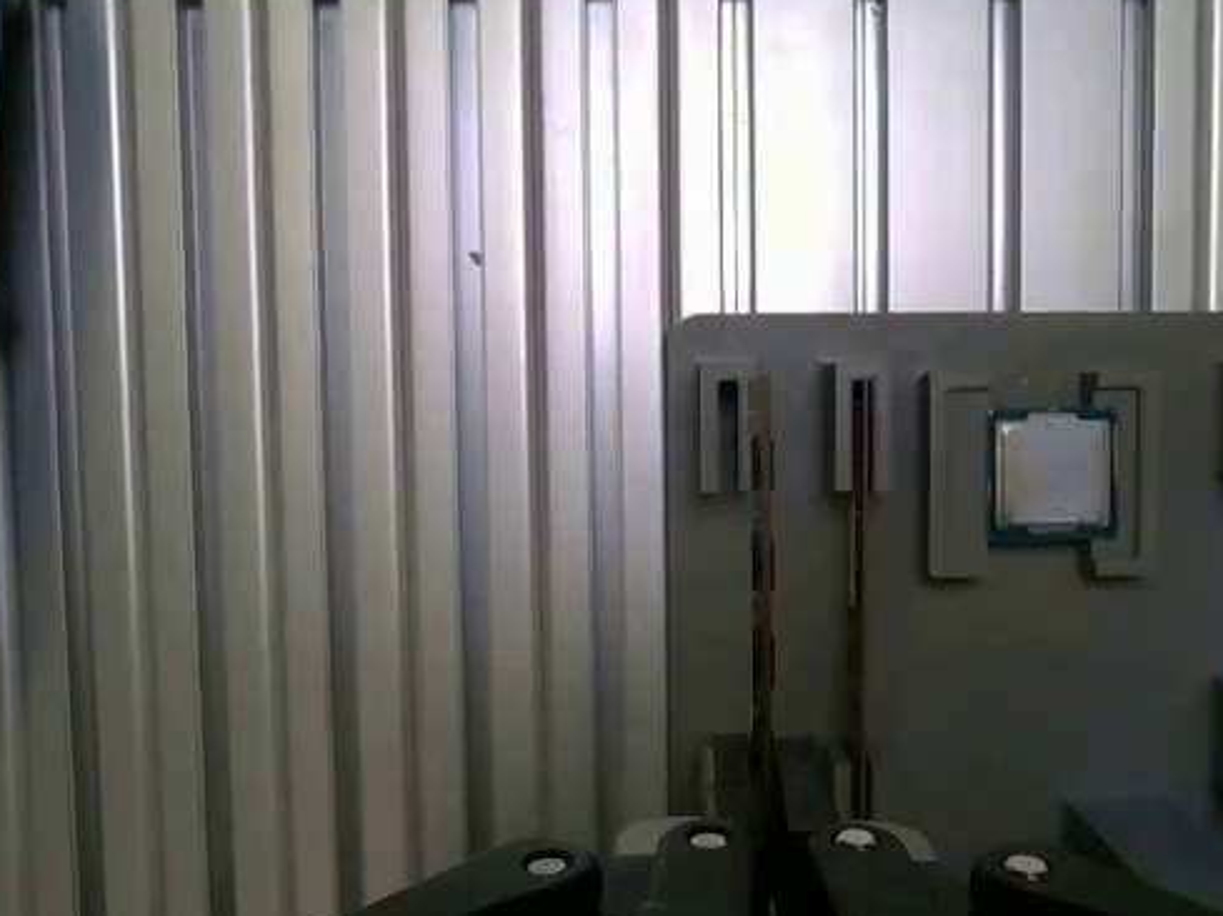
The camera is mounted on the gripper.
Q1. Would a 2 cm slot accommodate the square silver processor widthwise?
A1. no

Q2. Checking: how far is the square silver processor from my camera right now? No need to be exact.
A2. 27 cm

